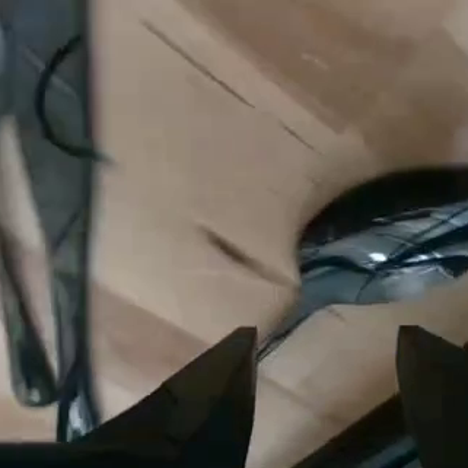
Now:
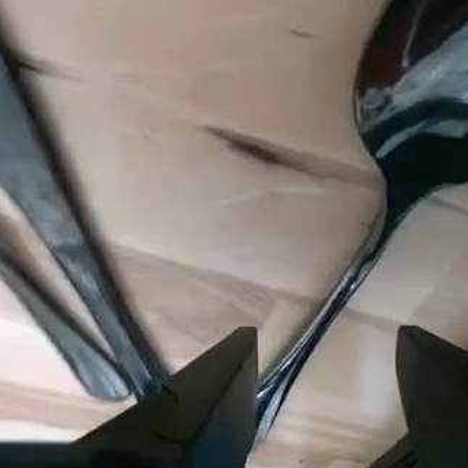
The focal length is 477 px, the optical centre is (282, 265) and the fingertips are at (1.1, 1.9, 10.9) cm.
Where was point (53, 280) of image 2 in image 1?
[37, 297]
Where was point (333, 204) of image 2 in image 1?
[266, 297]
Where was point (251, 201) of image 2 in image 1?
[213, 278]
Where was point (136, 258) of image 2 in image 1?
[109, 297]
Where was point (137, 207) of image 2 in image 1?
[130, 261]
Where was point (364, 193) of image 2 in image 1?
[288, 295]
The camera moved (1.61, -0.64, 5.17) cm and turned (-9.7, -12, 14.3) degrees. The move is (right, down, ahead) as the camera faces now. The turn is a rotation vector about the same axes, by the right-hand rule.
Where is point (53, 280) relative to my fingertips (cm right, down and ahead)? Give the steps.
Match in image 1: (37, 297)
Lens distortion: small
Corrected for the turn = (37, 297) rotated by (9.7, 12, -14.3) degrees = (157, 260)
Shift in x = 157 − 53 = 104 px
Pixels from centre = 157 − 282 = -125 px
Depth = (focal length × move right − pixels from centre × move ahead) ÷ shift = (477 × 1.61 − (-125) × 5.17) ÷ 104 = (767.97 − (-646.25)) ÷ 104 = 1414.22 ÷ 104 = 13.6 cm
Right of the camera = (x − centre x) × depth ÷ focal length = (53 − 282) × 13.6 ÷ 477 = -6.5 cm
Down from the camera = (y − centre y) × depth ÷ focal length = (280 − 265) × 13.6 ÷ 477 = 0.4 cm
Offset = (right, down, depth) − fingertips = (-6.5, 0.4, 13.6) − (1.1, 1.9, 10.9) = (-7.6, -1.5, 2.7) cm
Would closing now pinch that exact spot? no
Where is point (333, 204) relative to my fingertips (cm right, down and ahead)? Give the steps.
Match in image 1: (266, 297)
Lens distortion: small
Corrected for the turn = (266, 297) rotated by (9.7, 12, -14.3) degrees = (364, 207)
Shift in x = 364 − 333 = 31 px
Pixels from centre = 364 − 282 = 82 px
Depth = (focal length × move right − pixels from centre × move ahead) ÷ shift = (477 × 1.61 − 82 × 5.17) ÷ 31 = (767.97 − 423.94) ÷ 31 = 344.03 ÷ 31 = 11.1 cm
Right of the camera = (x − centre x) × depth ÷ focal length = (333 − 282) × 11.1 ÷ 477 = 1.2 cm
Down from the camera = (y − centre y) × depth ÷ focal length = (204 − 265) × 11.1 ÷ 477 = -1.4 cm
Offset = (right, down, depth) − fingertips = (1.2, -1.4, 11.1) − (1.1, 1.9, 10.9) = (0.1, -3.3, 0.2) cm
Would closing now pinch that exact spot? no
